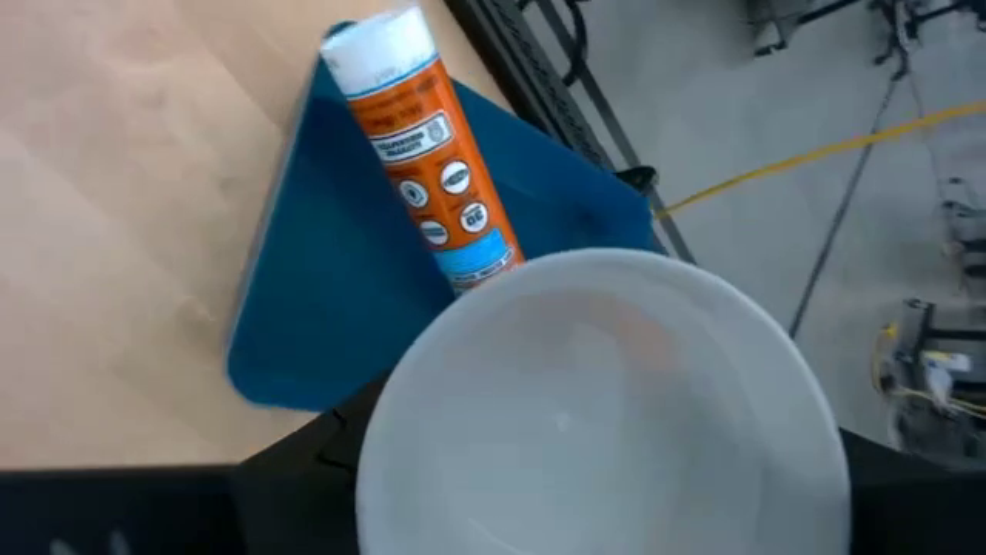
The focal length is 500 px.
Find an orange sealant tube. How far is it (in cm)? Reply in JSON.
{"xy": [381, 54], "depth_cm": 21.3}
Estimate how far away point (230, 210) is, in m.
0.27
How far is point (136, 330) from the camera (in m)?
0.24
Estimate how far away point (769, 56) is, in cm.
252.2
